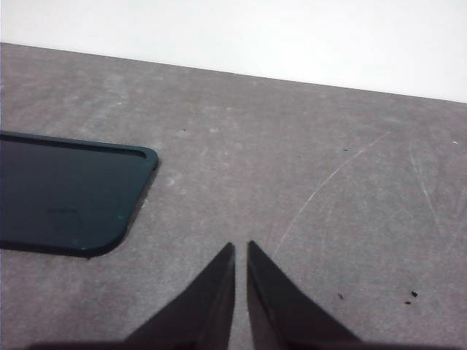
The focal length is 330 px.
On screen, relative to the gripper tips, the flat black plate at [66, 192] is higher.
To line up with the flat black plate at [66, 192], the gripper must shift left.
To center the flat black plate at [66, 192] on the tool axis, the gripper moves 163 millimetres left and 57 millimetres down.
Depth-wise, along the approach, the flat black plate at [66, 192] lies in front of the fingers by 180 millimetres.
